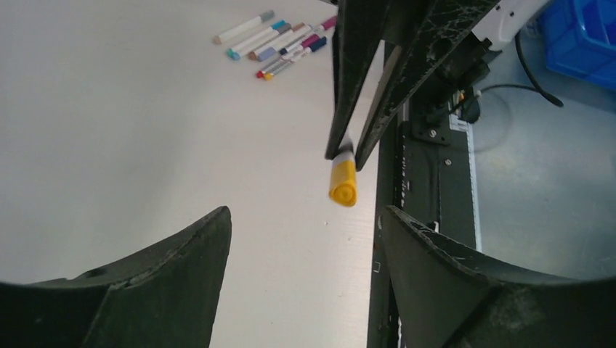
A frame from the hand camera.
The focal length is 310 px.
the yellow-ended pen L/R: right
range to the yellow-ended pen: 13.3 cm
